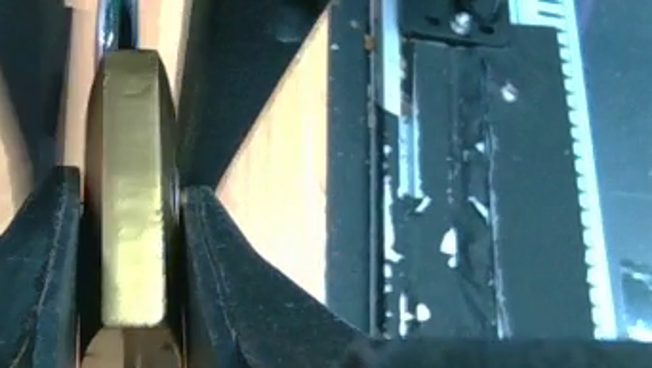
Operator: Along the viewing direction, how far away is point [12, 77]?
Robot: approximately 5.1 inches
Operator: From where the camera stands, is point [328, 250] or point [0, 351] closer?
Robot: point [0, 351]
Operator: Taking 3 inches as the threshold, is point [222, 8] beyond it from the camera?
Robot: yep
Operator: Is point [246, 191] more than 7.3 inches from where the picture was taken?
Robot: yep
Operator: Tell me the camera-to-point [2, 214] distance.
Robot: approximately 16.2 inches
